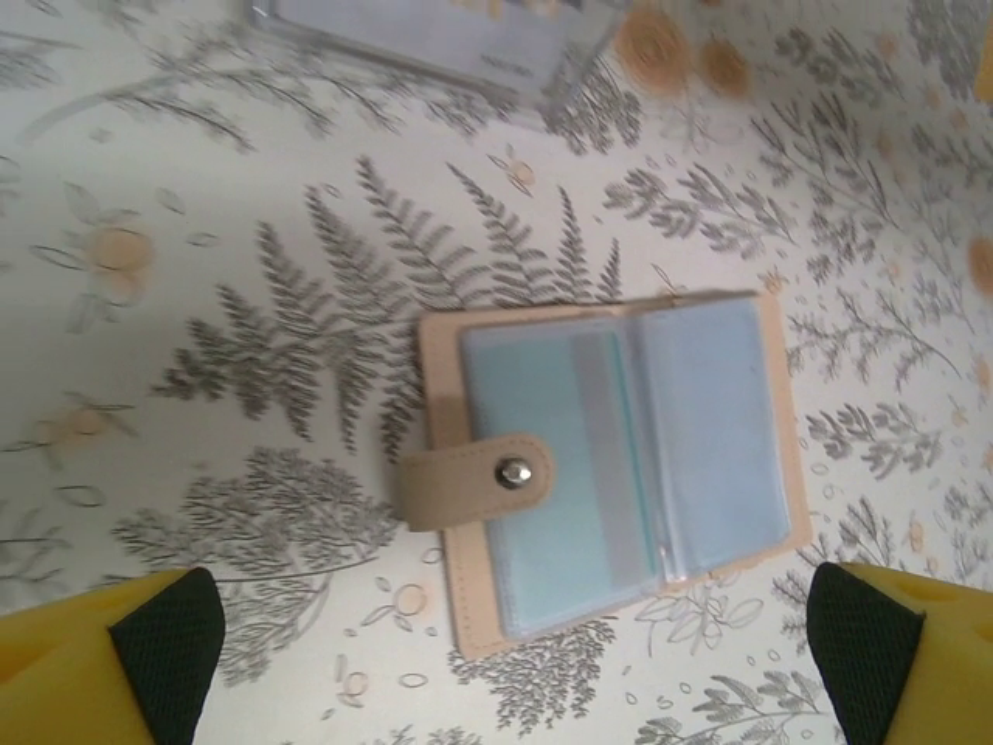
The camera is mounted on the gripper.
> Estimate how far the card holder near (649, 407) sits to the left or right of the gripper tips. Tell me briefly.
Something like 50 mm right.
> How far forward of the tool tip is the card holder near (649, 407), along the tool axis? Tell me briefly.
About 118 mm along the axis.
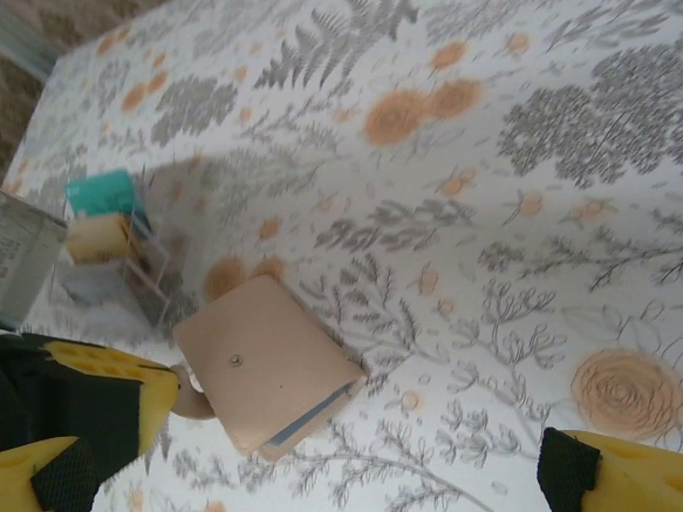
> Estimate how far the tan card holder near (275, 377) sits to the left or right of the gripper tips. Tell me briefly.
Something like 20 mm left.
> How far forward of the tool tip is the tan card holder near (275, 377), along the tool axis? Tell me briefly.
About 142 mm along the axis.
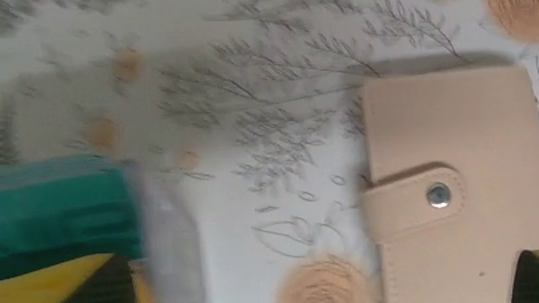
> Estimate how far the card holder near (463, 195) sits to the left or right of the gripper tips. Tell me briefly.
Something like 60 mm right.
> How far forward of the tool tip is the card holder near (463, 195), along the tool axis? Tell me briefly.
About 104 mm along the axis.
